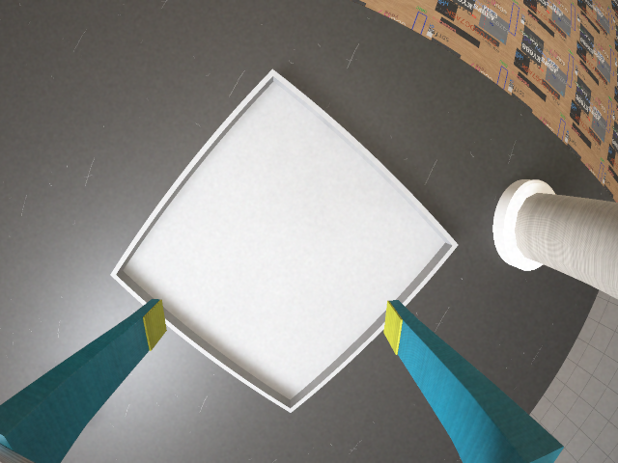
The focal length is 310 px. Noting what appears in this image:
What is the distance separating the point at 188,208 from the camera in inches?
9.30

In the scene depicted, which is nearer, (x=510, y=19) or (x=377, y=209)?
(x=377, y=209)

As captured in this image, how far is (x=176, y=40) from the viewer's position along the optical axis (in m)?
0.215

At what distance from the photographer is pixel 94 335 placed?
0.817ft

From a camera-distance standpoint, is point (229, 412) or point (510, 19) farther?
point (510, 19)

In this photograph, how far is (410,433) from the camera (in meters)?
0.298

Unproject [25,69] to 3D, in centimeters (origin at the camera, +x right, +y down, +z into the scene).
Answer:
(-29.9, -17.6, 19.8)

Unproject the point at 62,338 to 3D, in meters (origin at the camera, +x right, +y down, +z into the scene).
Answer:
(-0.266, 0.118, 0.247)

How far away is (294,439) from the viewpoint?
0.935 ft

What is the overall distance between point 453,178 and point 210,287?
0.232 meters

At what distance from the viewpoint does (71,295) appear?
0.241m

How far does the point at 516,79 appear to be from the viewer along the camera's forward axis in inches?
34.69

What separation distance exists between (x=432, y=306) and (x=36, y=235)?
0.401m

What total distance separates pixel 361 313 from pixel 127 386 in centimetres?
25.5

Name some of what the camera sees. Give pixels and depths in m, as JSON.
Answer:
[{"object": "tray", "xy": [283, 246], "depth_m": 0.247}]

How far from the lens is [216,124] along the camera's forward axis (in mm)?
231

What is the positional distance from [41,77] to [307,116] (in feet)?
0.919

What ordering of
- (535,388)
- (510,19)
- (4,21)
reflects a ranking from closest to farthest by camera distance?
(4,21) → (535,388) → (510,19)
